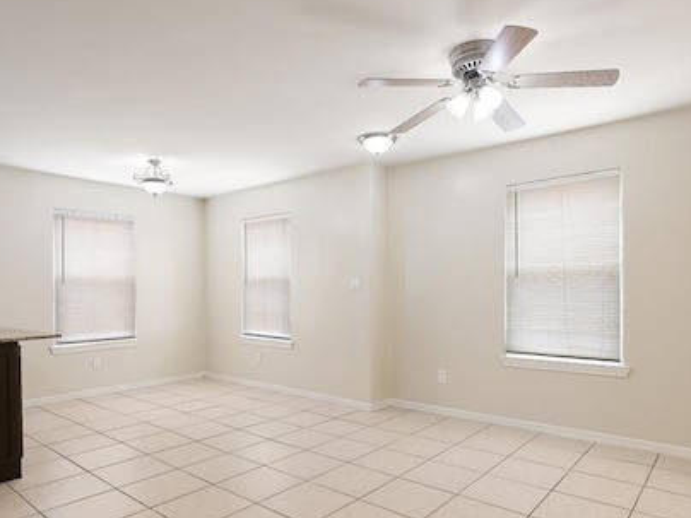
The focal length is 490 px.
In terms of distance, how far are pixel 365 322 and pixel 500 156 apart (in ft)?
6.78

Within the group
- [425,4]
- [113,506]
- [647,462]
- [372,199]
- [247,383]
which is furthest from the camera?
[247,383]

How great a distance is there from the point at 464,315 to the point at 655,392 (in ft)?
5.46

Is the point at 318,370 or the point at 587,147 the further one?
the point at 318,370

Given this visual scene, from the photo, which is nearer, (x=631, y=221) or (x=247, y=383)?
(x=631, y=221)

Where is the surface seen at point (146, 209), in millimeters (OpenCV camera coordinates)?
(-2587, -620, 6374)

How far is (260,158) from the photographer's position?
4951 millimetres

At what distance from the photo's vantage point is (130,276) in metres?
6.19

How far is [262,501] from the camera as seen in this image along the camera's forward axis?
2.84 m

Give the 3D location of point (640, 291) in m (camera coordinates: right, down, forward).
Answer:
(2.27, 0.26, 3.77)

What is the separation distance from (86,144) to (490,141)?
11.8ft

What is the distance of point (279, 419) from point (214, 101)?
2930 millimetres

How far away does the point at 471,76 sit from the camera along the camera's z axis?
8.99 feet

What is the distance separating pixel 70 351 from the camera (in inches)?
215

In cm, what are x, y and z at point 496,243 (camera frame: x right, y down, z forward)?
(139, -13, 453)

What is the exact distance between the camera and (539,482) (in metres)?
3.10

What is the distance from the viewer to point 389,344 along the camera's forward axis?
5233 mm

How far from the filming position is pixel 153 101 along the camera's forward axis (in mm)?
3479

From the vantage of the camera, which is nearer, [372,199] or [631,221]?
[631,221]

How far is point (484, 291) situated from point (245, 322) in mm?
3287

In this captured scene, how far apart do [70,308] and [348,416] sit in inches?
136

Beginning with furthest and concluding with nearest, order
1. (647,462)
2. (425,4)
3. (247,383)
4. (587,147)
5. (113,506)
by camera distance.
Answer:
1. (247,383)
2. (587,147)
3. (647,462)
4. (113,506)
5. (425,4)

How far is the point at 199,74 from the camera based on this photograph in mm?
3064
